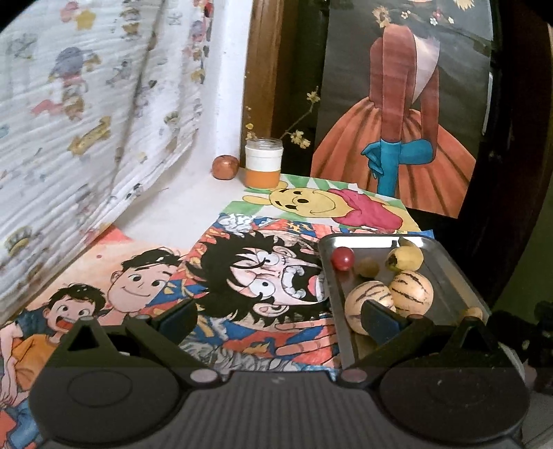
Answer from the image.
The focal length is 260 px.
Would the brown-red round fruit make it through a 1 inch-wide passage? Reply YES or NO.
NO

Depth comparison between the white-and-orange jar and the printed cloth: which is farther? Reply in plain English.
That's the white-and-orange jar.

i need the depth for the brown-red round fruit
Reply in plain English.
The brown-red round fruit sits about 22.7 inches away.

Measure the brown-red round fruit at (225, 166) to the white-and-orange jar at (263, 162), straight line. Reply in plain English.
approx 4.2 inches

